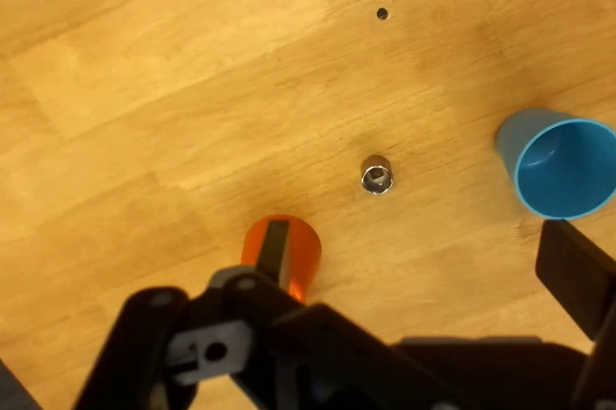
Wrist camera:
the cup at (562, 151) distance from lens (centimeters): 38.6
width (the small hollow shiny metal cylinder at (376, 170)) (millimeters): 27
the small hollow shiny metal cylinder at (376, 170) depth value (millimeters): 412
